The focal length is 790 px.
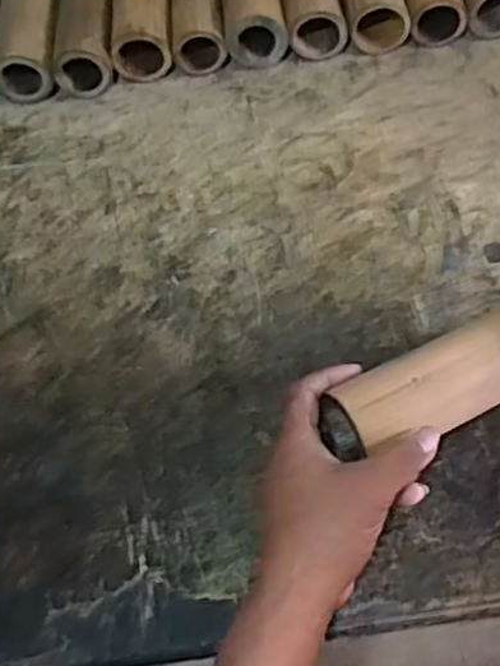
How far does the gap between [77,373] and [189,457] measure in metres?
0.111

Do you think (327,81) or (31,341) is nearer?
(31,341)

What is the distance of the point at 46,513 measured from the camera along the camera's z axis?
0.534 metres

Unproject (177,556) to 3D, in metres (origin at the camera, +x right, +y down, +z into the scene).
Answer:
(-0.045, 0.142, 0.509)

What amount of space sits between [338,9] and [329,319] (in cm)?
32.2

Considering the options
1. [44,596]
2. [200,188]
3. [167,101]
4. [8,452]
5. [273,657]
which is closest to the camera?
[273,657]

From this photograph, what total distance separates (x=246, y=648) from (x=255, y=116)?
1.529 feet

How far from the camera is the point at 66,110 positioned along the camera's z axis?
742 mm

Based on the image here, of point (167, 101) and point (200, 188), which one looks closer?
point (200, 188)

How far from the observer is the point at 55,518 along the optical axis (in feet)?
1.741

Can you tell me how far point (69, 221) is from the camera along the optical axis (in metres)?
0.669

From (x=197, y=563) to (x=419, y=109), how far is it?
0.438 m

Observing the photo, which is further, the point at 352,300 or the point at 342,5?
the point at 342,5

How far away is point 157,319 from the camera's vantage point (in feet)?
1.977

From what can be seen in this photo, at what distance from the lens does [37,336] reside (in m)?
0.609

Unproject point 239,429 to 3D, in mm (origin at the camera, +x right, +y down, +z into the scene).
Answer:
(-7, 67, 552)

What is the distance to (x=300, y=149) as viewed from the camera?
0.682m

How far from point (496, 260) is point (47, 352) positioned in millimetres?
347

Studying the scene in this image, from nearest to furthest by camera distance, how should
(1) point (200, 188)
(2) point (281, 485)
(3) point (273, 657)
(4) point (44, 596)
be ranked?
(3) point (273, 657) < (2) point (281, 485) < (4) point (44, 596) < (1) point (200, 188)

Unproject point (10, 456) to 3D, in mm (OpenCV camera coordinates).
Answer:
(-165, 85, 556)

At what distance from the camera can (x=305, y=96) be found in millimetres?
720

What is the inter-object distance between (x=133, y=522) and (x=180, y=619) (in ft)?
0.227

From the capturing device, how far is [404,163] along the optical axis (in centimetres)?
65.6
